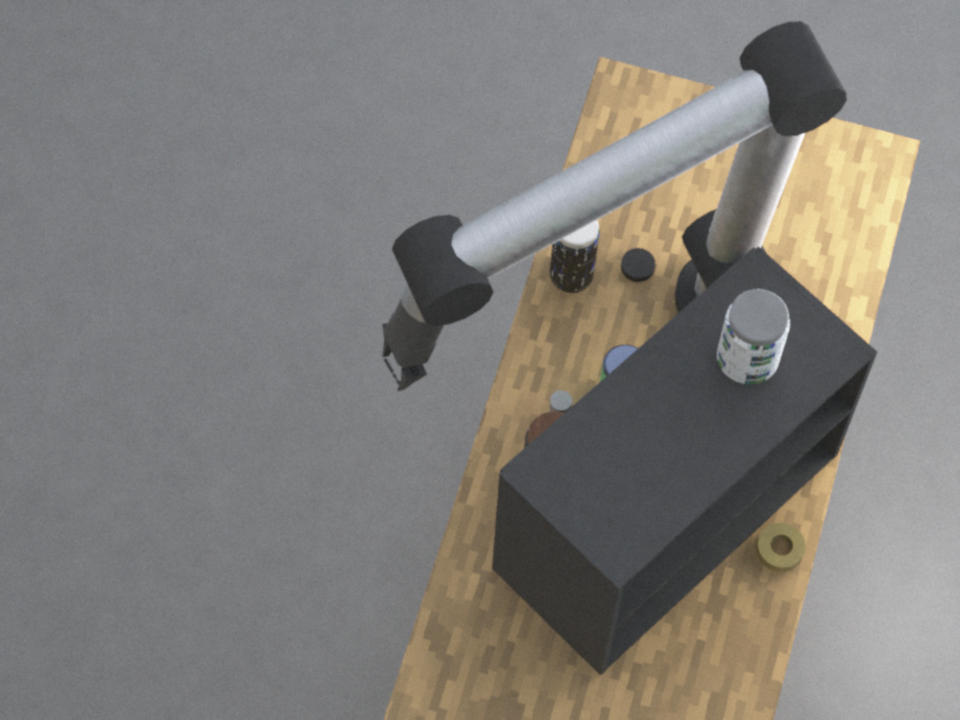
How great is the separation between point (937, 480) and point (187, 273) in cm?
137.4

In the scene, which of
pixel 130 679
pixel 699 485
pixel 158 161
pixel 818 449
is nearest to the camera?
pixel 699 485

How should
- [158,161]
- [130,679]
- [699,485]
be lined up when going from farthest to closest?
[158,161], [130,679], [699,485]

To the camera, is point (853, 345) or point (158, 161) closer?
point (853, 345)

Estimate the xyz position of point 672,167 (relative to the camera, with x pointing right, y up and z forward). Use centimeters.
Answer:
(24.6, 24.6, 316.4)

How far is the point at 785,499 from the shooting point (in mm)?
3537

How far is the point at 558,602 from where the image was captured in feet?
11.002

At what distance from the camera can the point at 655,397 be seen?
3.237 metres

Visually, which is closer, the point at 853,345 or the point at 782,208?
the point at 853,345

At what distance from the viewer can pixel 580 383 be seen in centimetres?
362.0

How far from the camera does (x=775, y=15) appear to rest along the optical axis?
4708mm

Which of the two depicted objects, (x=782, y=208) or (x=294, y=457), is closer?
(x=782, y=208)

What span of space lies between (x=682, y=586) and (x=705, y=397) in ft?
1.175

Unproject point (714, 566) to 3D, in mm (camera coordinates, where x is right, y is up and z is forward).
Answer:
(330, -291, 3490)

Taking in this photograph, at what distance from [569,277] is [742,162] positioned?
42.3 centimetres

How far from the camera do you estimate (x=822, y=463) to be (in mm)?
3563

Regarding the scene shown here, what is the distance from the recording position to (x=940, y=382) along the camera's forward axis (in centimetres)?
438.0

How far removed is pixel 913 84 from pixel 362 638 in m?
1.495

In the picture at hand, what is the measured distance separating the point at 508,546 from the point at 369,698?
0.832m

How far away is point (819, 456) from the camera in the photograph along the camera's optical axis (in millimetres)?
3567

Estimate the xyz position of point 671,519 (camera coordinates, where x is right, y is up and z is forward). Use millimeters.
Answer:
(244, -204, 3163)

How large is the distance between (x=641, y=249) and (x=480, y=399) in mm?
724

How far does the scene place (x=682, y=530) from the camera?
3.157 metres
